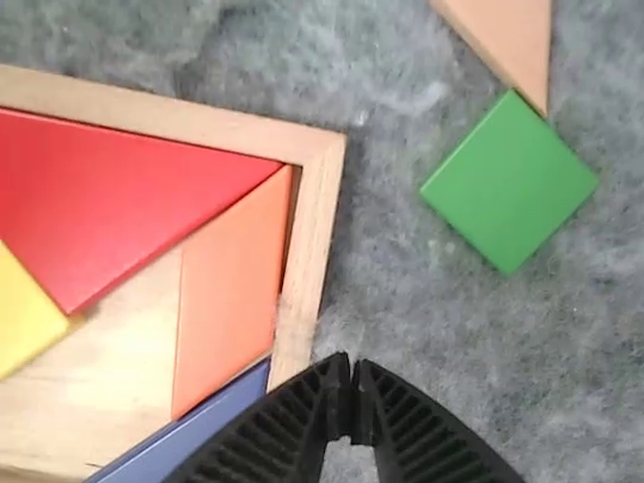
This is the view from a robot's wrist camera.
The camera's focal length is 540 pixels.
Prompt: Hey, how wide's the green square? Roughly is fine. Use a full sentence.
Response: The true width of the green square is 4 centimeters.

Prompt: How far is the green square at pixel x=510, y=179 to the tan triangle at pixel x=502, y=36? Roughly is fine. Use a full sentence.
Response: The Euclidean distance from the green square to the tan triangle measures 4 centimeters.

